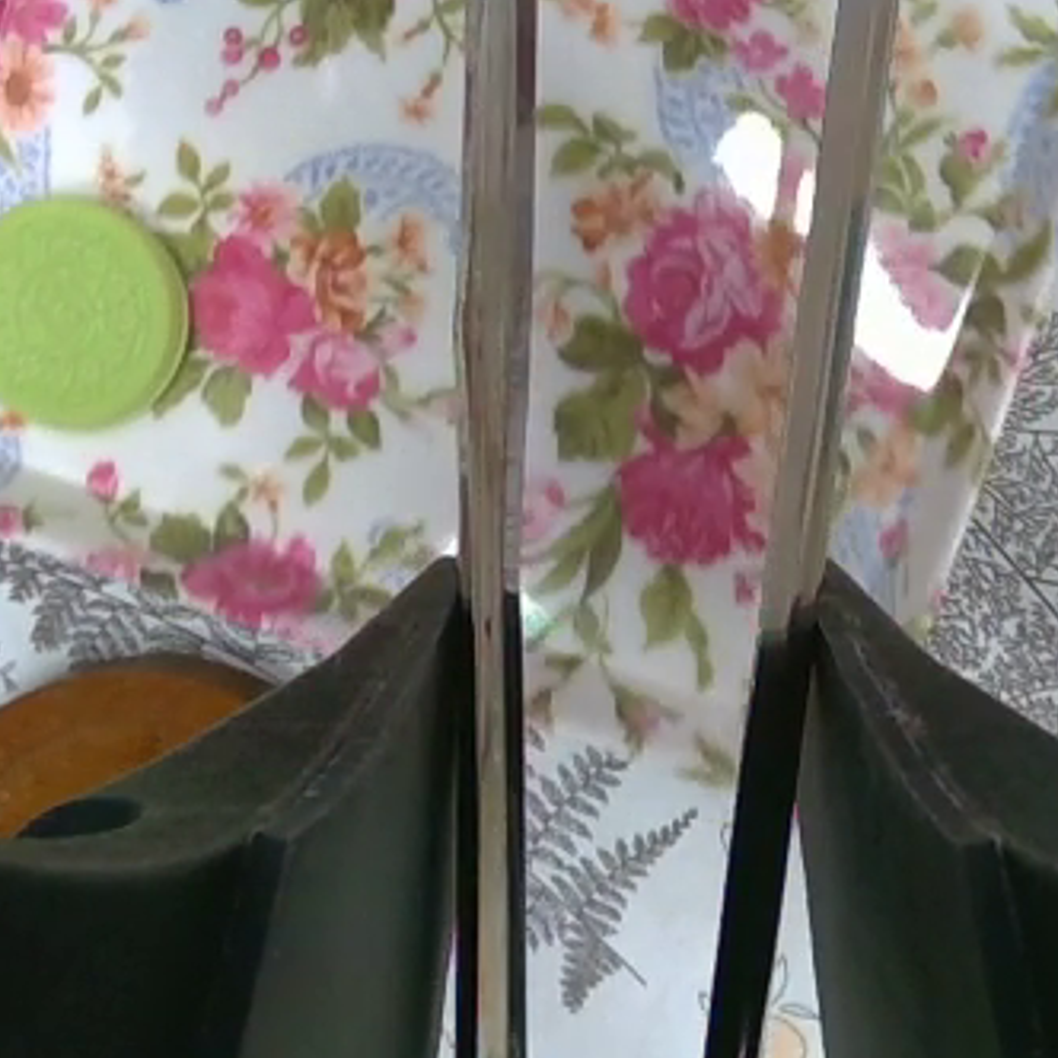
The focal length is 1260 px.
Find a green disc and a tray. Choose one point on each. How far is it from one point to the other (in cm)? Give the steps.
Green disc: pixel (74, 313), depth ~ 24.6 cm
Tray: pixel (680, 285), depth ~ 23.4 cm
Offset across the image ~ 11.9 cm
Depth offset = 24.6 - 23.4 = 1.2 cm
Total distance = sqrt(offset across the image**2 + depth offset**2) = sqrt(11.9**2 + 1.2**2) = 12.0 cm
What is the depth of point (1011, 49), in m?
0.227
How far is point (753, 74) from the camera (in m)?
0.230
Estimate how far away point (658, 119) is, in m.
0.232
